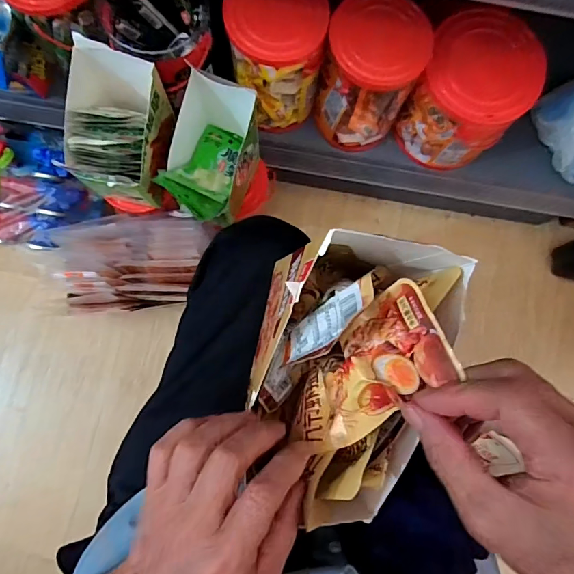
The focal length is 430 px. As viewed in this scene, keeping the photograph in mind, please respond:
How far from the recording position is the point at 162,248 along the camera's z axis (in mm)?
732

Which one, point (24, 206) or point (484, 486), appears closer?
point (484, 486)

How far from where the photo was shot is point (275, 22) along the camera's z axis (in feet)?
1.79

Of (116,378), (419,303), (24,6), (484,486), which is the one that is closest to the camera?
(484,486)

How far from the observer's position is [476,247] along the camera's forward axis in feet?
3.02

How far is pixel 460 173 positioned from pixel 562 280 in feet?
1.26

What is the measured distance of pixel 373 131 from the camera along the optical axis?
26.92 inches

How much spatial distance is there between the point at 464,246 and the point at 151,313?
66.1 cm

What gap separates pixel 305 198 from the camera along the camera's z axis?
898mm

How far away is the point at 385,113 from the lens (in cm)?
67.8

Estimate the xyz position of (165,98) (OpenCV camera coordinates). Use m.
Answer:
(-0.164, -0.254, 0.590)

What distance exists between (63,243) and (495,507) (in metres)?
0.68

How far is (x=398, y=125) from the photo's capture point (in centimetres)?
70.1

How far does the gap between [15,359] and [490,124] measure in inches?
35.23

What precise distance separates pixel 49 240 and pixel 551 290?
0.97m

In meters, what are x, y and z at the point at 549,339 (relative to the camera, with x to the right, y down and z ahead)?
(0.581, 0.117, 0.930)

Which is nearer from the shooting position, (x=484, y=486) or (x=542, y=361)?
(x=484, y=486)

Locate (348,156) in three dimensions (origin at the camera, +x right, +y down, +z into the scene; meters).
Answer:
(0.111, -0.233, 0.765)

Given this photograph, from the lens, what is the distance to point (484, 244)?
0.91 m

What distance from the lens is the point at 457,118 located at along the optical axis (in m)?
0.60

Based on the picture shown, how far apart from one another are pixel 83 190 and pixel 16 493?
1.780 ft

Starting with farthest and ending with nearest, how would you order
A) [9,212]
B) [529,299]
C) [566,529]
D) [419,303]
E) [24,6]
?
[529,299]
[9,212]
[24,6]
[419,303]
[566,529]

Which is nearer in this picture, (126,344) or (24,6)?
(24,6)
